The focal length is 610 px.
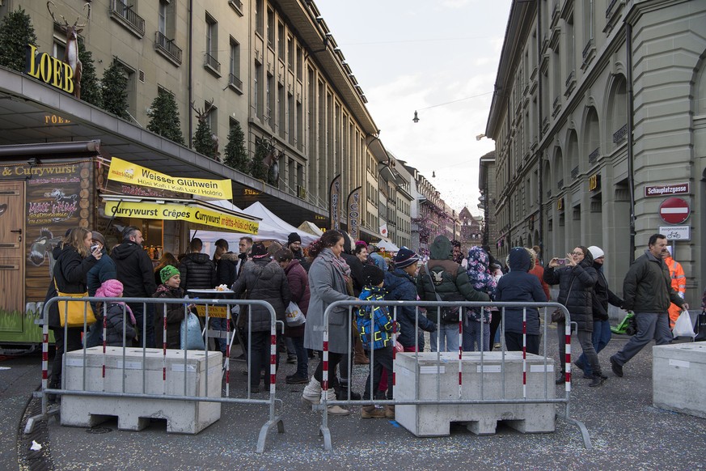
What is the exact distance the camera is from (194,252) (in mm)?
9555

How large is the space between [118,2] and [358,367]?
1307 centimetres

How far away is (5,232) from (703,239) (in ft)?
45.6

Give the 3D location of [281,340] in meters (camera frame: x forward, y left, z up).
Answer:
(9.79, 1.15, -1.67)

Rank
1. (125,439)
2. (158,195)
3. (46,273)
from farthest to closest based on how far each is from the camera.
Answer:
(158,195) > (46,273) > (125,439)

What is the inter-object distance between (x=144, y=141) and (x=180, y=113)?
7.74m

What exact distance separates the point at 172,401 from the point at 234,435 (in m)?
0.62

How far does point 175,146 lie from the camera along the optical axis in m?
14.1

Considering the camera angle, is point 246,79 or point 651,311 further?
point 246,79

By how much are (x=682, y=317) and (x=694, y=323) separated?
9.70 ft

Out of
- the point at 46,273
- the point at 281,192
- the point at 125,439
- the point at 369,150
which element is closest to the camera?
the point at 125,439

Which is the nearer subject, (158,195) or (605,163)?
(158,195)

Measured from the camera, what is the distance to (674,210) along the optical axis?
13703 millimetres

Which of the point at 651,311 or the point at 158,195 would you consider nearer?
the point at 651,311

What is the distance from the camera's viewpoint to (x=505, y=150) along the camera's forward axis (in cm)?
5391

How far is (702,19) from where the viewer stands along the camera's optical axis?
13992 mm

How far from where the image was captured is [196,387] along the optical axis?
211 inches

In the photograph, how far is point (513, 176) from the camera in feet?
150

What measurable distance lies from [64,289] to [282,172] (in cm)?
2429

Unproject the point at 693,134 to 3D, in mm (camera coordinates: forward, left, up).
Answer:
(13984, -7753, 2293)

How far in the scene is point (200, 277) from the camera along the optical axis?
30.0 ft

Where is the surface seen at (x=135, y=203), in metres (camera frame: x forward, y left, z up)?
(8.91, 3.16, 0.46)

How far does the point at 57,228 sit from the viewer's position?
28.6 ft
